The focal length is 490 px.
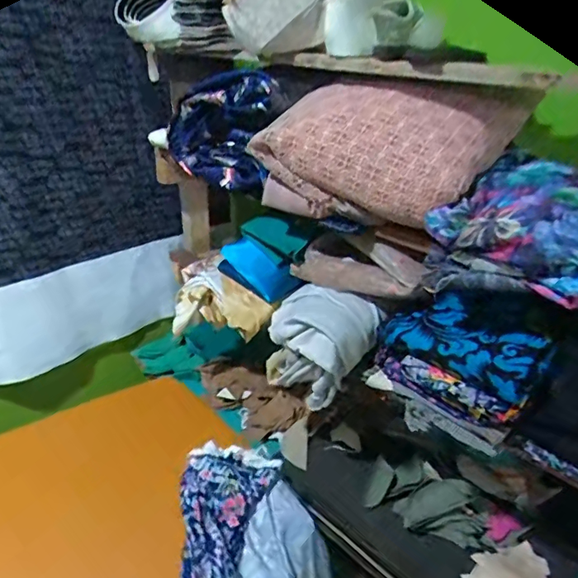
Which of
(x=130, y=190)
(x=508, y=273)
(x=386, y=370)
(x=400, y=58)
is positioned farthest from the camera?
(x=130, y=190)

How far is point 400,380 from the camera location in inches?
28.38

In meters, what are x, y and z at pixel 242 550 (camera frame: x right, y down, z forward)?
(-0.062, 0.348, 0.651)

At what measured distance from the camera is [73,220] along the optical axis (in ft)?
3.644

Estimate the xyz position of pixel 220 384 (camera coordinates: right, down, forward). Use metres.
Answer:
(-0.152, 0.210, 1.078)

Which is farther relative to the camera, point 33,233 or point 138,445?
point 33,233

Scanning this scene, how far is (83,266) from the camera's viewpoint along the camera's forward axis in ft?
3.668

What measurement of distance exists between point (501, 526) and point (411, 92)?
0.697m

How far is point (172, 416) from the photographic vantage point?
2.897ft

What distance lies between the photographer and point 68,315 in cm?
110.2

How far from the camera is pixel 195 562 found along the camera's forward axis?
0.608 meters

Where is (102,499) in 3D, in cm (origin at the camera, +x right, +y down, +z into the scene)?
(-29.6, 33.6, 77.7)

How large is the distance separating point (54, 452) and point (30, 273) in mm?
456

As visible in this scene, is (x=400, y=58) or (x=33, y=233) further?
(x=33, y=233)

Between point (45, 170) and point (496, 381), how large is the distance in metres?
0.943

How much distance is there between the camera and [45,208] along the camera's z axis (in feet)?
3.441

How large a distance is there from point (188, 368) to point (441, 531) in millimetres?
651

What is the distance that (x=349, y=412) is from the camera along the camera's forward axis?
3.306 ft

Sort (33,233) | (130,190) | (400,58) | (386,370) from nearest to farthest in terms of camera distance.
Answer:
(400,58), (386,370), (33,233), (130,190)

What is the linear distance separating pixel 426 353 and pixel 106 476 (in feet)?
1.791

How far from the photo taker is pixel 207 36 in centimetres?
85.4

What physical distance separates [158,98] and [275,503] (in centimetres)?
90.9

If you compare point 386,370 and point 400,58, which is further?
point 386,370
